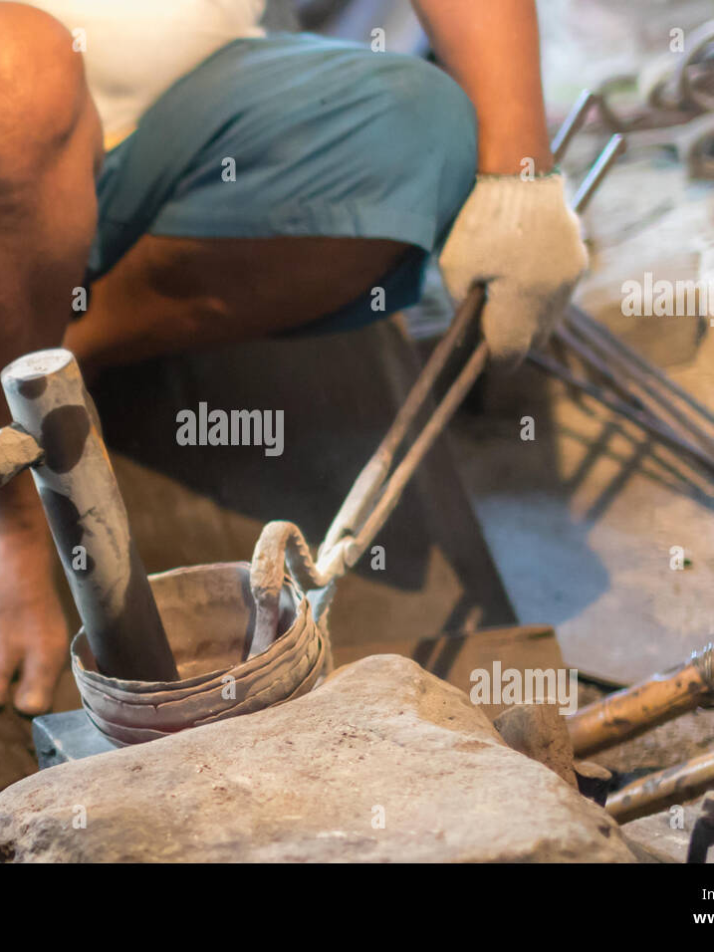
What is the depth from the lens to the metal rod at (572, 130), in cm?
144.1
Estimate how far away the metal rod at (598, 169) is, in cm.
139.8
